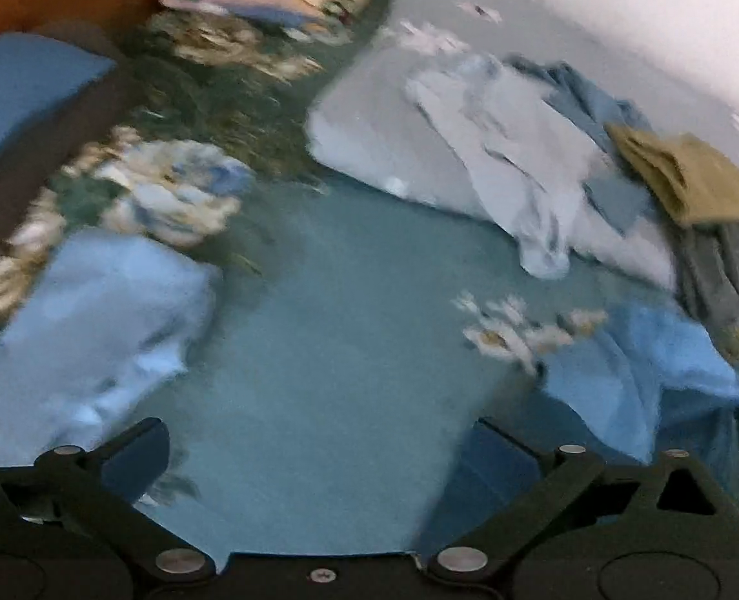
From the camera's point of view, is the folded light blue garment @ x=85, y=339 more than 59 cm away? Yes or no?
No.

What's the depth to the bare teal sheet @ x=317, y=339? Answer in a sentence.
Relative to the camera, the bare teal sheet @ x=317, y=339 sits at a depth of 45.9 cm.

Distance of the surface at x=106, y=259 from the lens? Answer in a sentence.
From the lens, the surface at x=106, y=259 is about 42.7 cm away.

Which is farther out, the surface at x=670, y=525 or the surface at x=67, y=268? Answer in a sentence.
Depth comparison of the surface at x=670, y=525 and the surface at x=67, y=268: the farther is the surface at x=67, y=268.

In this image, which is closer: the surface at x=105, y=297 or the surface at x=629, y=80? Answer in a sentence.
The surface at x=105, y=297 and the surface at x=629, y=80 differ in depth, and the closer of them is the surface at x=105, y=297.

What's the range from the camera to the surface at x=37, y=248? Answer in a sentence.
The range from the camera to the surface at x=37, y=248 is 45.4 cm.

